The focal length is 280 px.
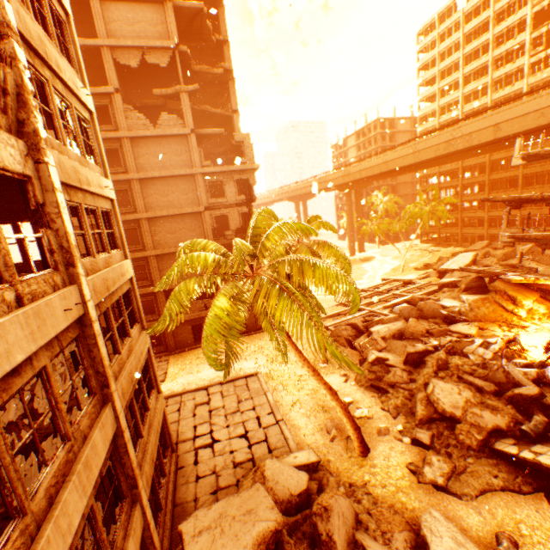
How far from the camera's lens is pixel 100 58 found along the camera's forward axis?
843 inches

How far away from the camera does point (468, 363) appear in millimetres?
14633

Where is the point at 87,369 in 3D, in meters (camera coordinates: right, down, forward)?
(-4.28, 2.14, 6.26)

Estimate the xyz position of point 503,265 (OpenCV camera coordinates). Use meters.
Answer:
(23.65, -0.94, 28.50)

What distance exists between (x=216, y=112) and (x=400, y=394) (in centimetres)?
2819

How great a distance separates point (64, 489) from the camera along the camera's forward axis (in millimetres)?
4512

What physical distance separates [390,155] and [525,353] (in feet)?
127

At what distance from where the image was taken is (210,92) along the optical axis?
29219mm

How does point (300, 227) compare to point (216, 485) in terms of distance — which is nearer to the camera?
point (300, 227)

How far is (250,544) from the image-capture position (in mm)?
7043

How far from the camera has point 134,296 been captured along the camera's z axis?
11.1m

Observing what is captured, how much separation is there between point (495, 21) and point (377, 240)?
4139 cm

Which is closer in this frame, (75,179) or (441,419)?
(75,179)

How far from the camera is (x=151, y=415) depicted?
10445mm

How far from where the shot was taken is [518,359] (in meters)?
15.1

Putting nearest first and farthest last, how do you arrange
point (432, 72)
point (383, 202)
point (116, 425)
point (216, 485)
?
point (116, 425) < point (216, 485) < point (432, 72) < point (383, 202)

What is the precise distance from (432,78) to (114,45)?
196 ft

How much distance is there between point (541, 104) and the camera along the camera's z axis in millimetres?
25906

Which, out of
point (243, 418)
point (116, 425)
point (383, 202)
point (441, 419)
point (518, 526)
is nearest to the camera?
point (116, 425)

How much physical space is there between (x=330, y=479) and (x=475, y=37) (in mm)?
68785

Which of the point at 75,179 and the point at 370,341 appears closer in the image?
the point at 75,179

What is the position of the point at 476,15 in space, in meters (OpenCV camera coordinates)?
(33.85, -43.52, 46.19)

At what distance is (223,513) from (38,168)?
10.1 m
